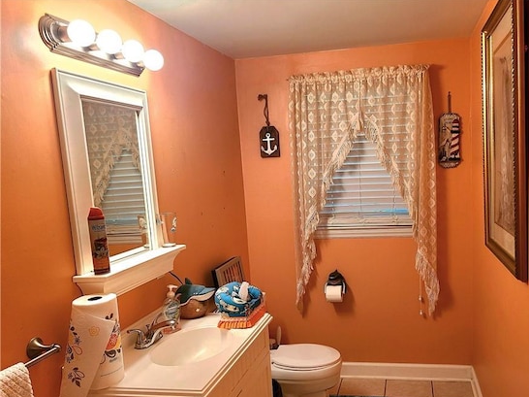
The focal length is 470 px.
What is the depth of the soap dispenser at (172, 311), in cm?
209.6
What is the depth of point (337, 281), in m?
3.227
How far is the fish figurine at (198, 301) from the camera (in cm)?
225.6
